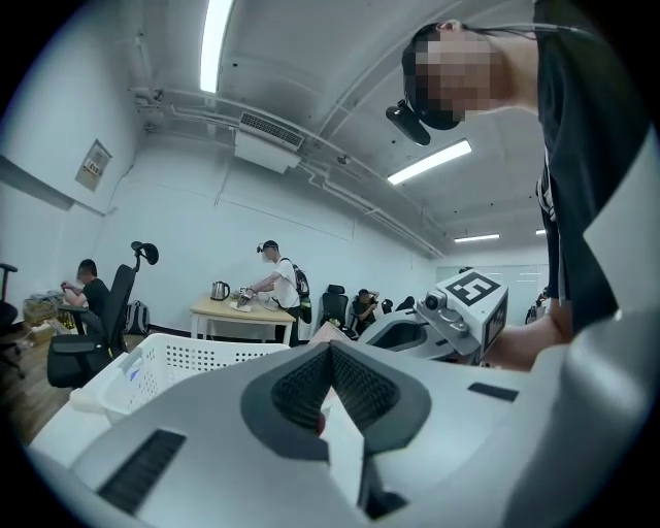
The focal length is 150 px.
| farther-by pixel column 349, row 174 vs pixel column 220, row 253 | 2.2 ft |
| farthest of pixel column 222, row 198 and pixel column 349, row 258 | Pixel column 349, row 258 |
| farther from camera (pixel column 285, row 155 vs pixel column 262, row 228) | Pixel column 262, row 228 |
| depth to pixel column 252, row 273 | 7.7 ft |
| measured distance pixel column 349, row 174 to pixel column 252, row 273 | 8.3 ft |
